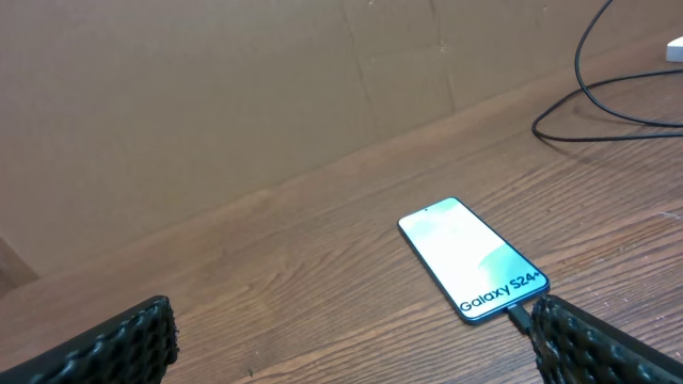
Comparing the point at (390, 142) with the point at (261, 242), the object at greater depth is the point at (390, 142).
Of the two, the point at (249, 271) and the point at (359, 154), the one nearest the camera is the point at (249, 271).
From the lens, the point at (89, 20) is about 484 mm away.
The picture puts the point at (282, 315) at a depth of 343 mm.
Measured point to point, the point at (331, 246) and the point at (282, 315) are 101 mm apart.
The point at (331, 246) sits 412 mm from the camera.
